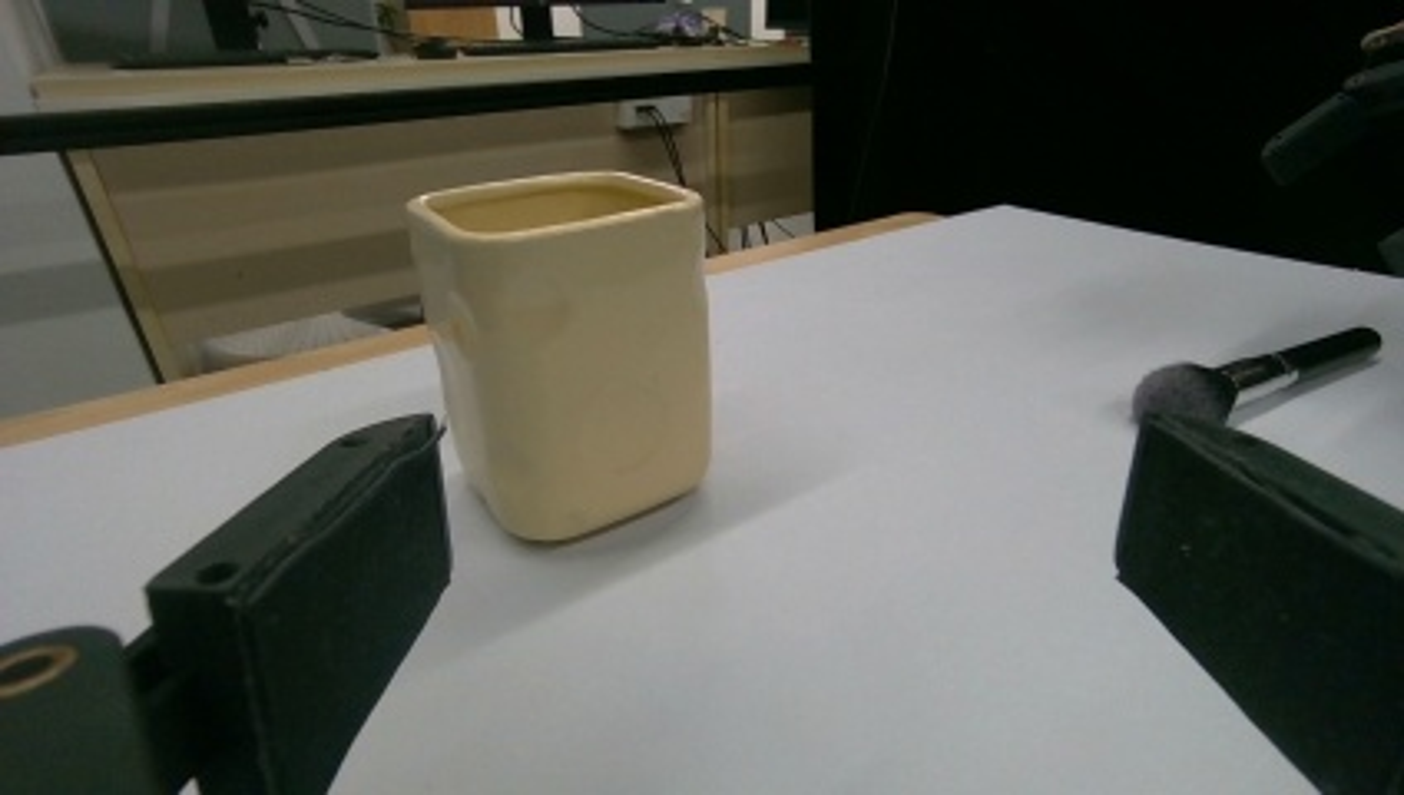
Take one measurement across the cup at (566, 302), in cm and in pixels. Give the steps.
Physical size ≈ 13.4 cm
Opposite edges: (551, 178), (595, 533)
Size in pixels = √((595 − 551)² + (533 − 178)²) = 358 px
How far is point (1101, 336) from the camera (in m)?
0.40
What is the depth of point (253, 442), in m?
0.33
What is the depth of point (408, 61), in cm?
130.4
